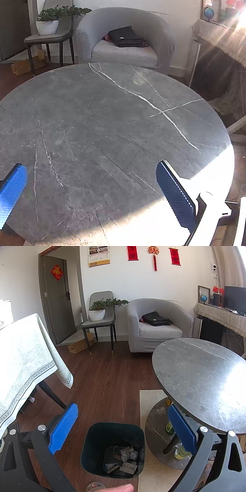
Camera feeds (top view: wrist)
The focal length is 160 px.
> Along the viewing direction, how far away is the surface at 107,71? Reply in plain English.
17.0 inches.
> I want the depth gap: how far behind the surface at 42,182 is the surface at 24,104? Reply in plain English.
by 4.4 inches
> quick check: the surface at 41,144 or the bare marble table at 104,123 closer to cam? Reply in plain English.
Pretty sure it's the surface at 41,144.
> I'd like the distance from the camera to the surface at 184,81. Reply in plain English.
Somewhere near 65.0 inches.
